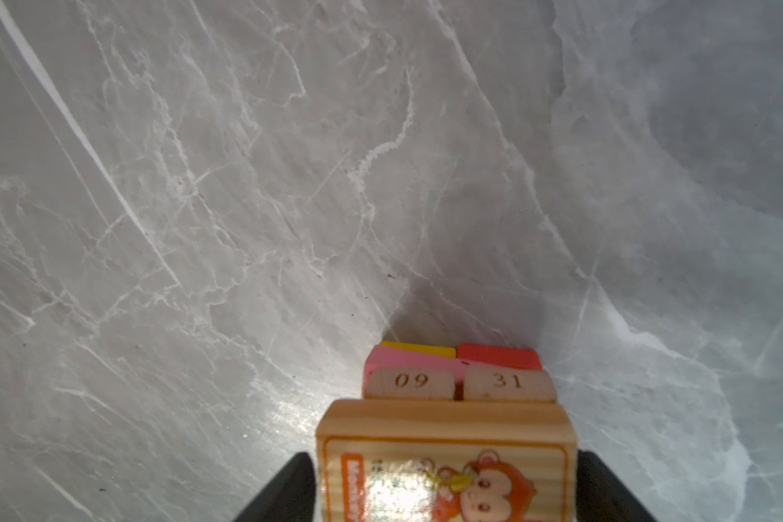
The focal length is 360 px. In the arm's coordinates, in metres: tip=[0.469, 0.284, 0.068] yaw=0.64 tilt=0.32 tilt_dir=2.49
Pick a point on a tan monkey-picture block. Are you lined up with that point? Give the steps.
Tan monkey-picture block: pixel (445, 487)
Where the gripper would land: (440, 472)
Offset right in the image: about 0.002 m
Offset up in the image: about 0.004 m
Image right, in the arm's axes = (cos(yaw), sin(yaw)) = (cos(0.64), sin(0.64)) = (0.802, 0.597)
Image up, in the arm's axes = (-sin(yaw), cos(yaw)) = (-0.597, 0.802)
Move = offset right * image right + offset up * image up = 0.002 * (0.802, 0.597) + 0.004 * (-0.597, 0.802) = (-0.001, 0.004) m
Target = tip + move = (0.469, 0.284) + (-0.001, 0.004) = (0.468, 0.288) m
Distance to move = sqrt((-0.001)^2 + 0.004^2) = 0.004 m
Lined up (within 0.02 m)? 0.004 < 0.02, so yes
